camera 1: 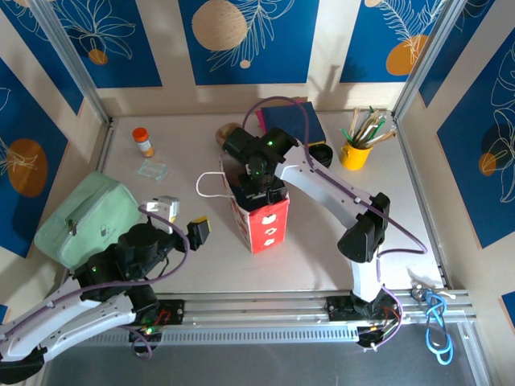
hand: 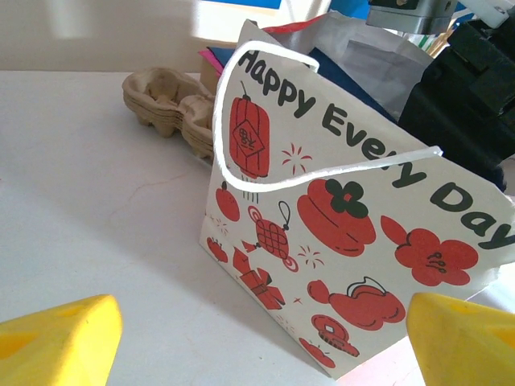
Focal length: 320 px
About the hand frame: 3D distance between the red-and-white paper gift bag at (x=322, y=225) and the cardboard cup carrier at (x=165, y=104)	12.5 inches
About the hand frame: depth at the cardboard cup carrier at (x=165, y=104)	17.4 inches
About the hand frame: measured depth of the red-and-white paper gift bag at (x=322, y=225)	8.6 inches
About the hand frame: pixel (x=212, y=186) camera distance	11.9 inches
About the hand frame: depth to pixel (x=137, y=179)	16.7 inches
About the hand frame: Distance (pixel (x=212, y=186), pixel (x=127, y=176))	7.2 inches
